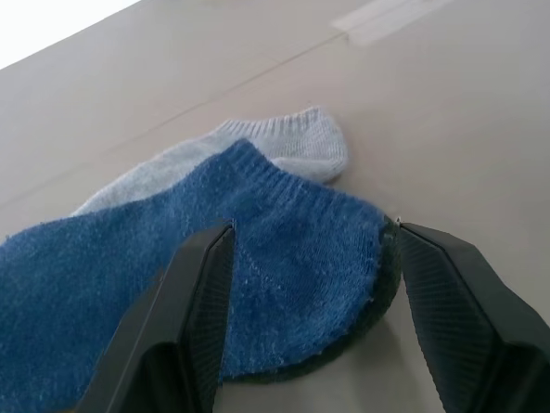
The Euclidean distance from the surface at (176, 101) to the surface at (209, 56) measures 7.0 cm.
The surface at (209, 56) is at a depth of 33.0 cm.
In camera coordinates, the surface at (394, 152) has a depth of 17.0 cm.
